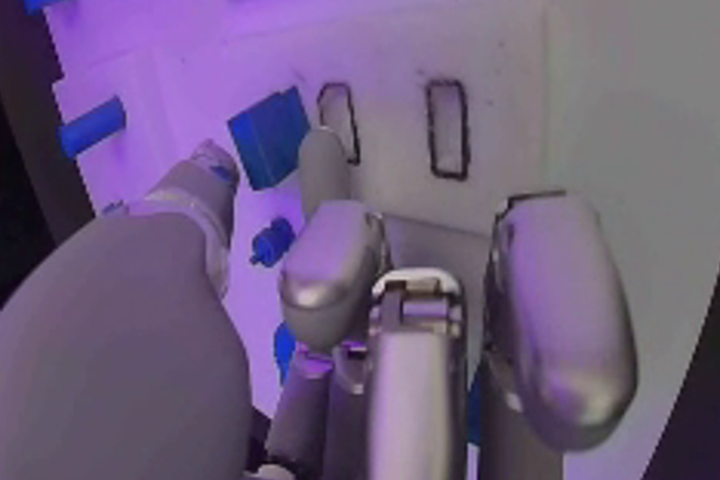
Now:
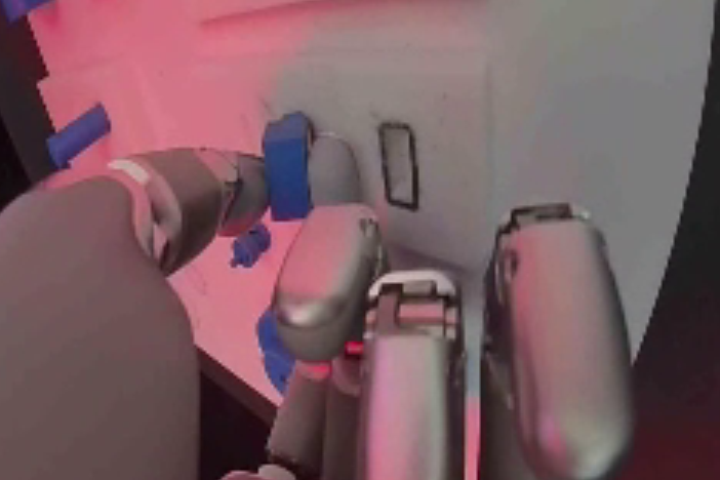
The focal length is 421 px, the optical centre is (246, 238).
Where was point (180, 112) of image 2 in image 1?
[202, 100]
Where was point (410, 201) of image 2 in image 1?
[459, 169]
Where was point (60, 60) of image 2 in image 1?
[76, 57]
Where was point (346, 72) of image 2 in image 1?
[390, 28]
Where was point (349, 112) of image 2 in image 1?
[392, 73]
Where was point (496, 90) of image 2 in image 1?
[551, 40]
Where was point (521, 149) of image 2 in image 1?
[577, 103]
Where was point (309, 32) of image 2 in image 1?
out of view
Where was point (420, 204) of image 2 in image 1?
[469, 172]
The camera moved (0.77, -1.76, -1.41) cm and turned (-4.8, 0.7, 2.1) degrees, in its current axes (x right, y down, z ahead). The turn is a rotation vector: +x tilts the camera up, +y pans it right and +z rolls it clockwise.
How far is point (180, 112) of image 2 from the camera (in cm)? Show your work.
Same point in image 1: (202, 100)
Lens distortion: too large to triangulate
Depth: about 20.2 cm
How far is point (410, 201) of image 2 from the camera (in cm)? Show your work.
Same point in image 1: (459, 169)
Lens distortion: too large to triangulate
Depth: about 12.2 cm
